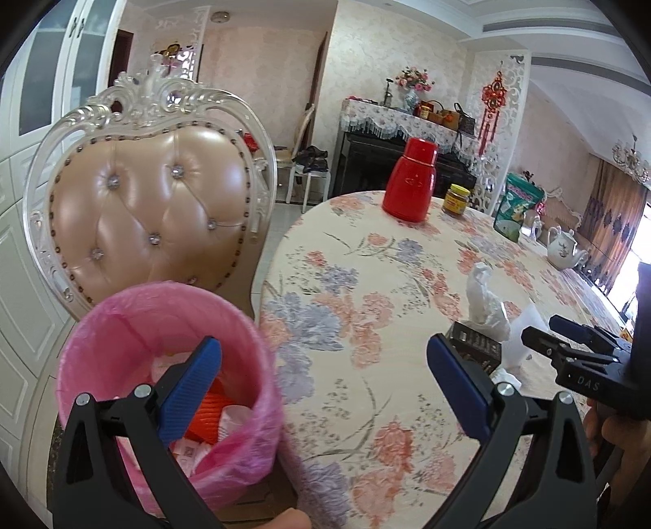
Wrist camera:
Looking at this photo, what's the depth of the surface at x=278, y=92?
I'd say 121 in.
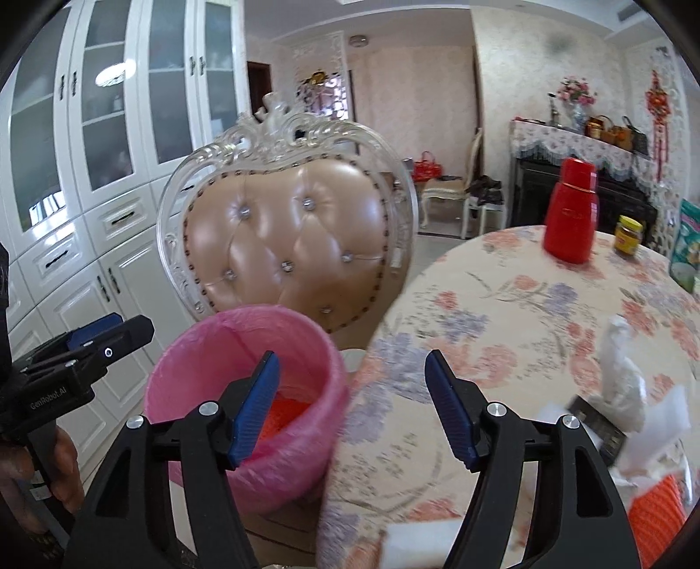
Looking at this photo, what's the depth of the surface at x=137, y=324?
I'd say 5 in.
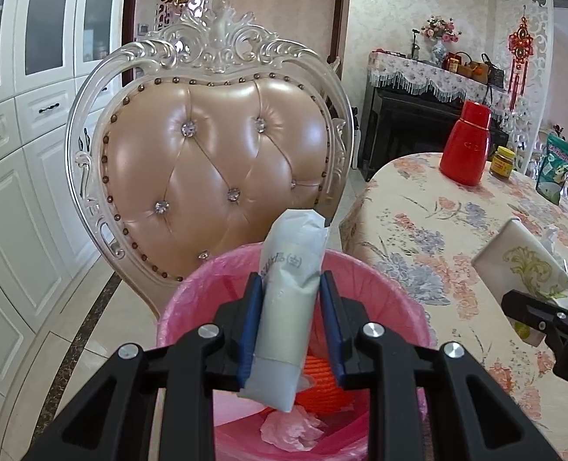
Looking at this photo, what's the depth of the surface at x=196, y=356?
I'd say 3 in.
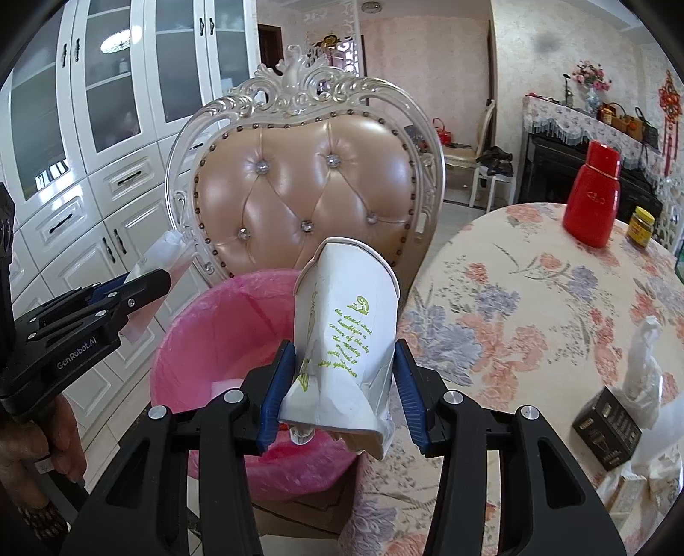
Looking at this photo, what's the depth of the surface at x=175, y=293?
I'd say 47 in.
